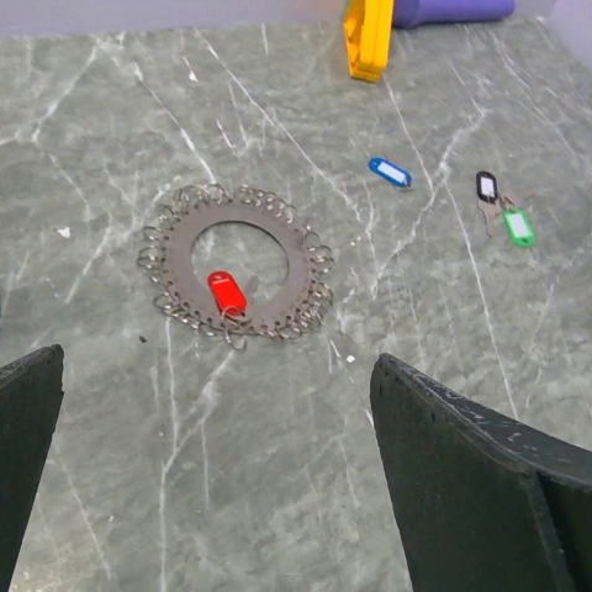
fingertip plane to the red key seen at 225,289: 20cm.
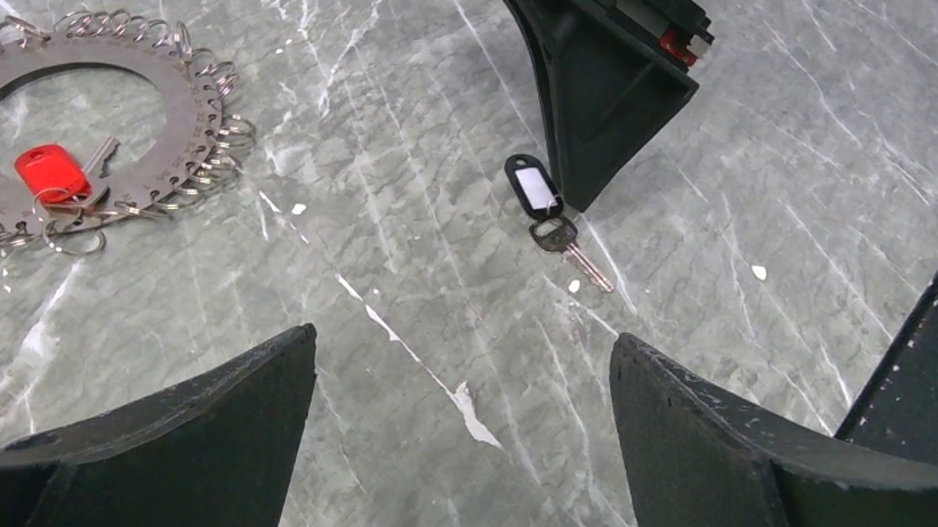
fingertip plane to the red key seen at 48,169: 12cm.
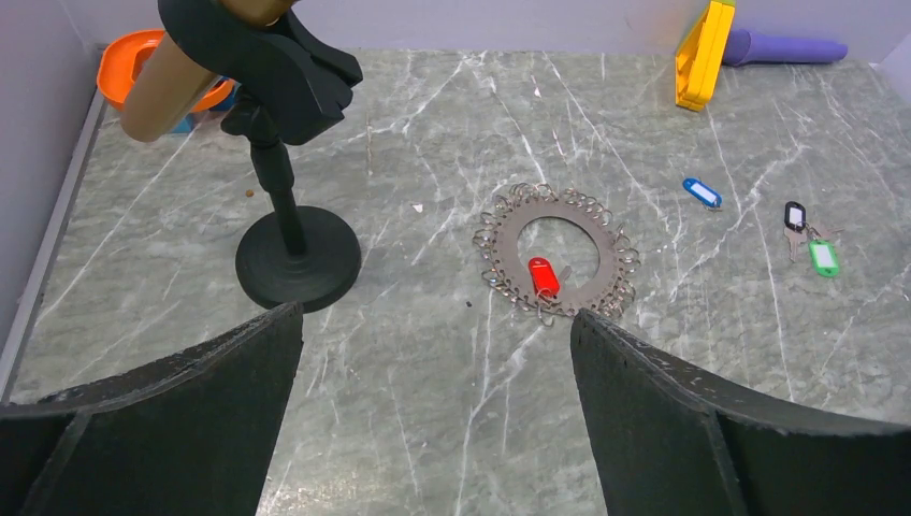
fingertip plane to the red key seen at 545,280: 19cm.
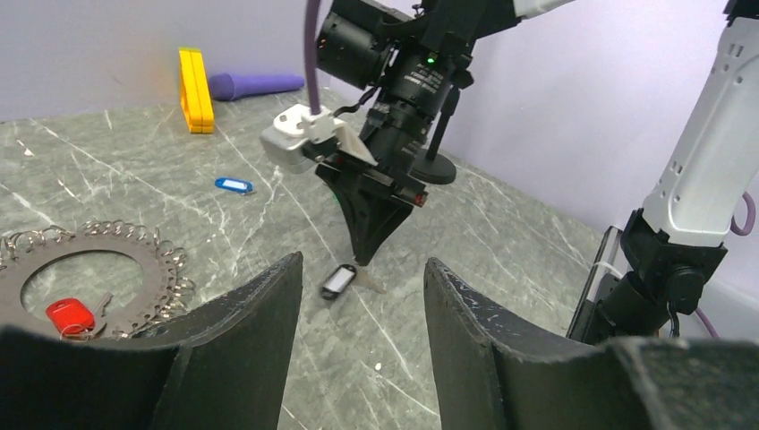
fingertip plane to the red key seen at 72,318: 5cm.
